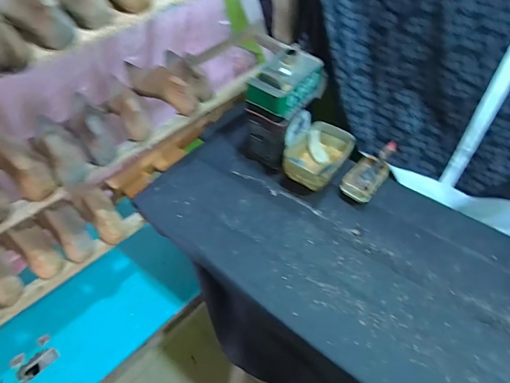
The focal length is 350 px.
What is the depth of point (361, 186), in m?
0.823
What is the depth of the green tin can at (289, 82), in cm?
79.8
